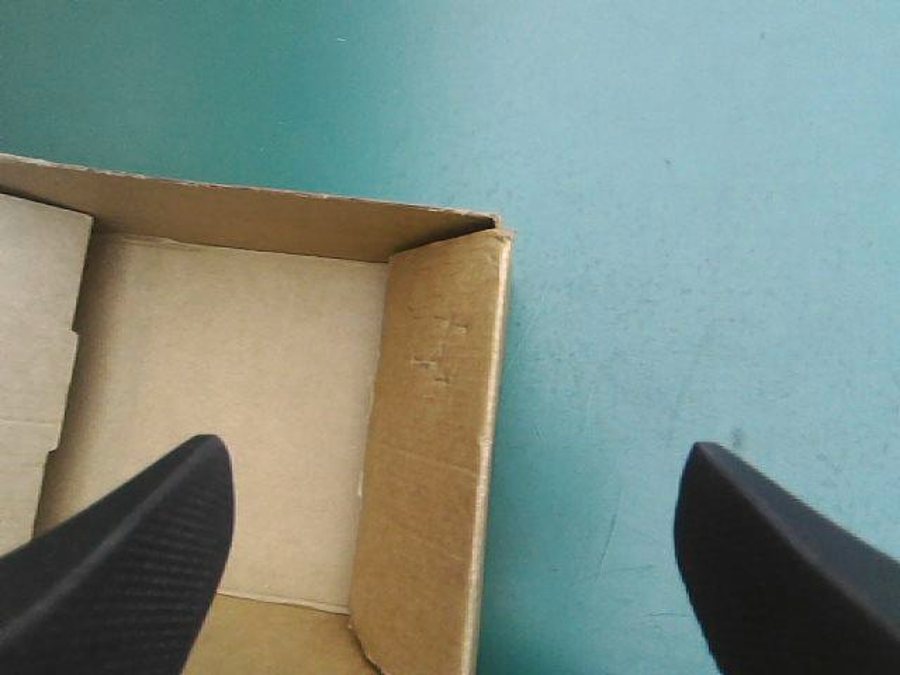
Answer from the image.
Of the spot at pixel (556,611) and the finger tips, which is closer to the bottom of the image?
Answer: The spot at pixel (556,611)
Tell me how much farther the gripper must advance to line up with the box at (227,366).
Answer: 23.2 centimeters
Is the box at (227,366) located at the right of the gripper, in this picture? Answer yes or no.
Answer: No
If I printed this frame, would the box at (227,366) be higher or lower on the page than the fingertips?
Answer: Higher
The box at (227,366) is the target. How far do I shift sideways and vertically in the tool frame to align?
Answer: 12.0 centimeters left / 8.9 centimeters down
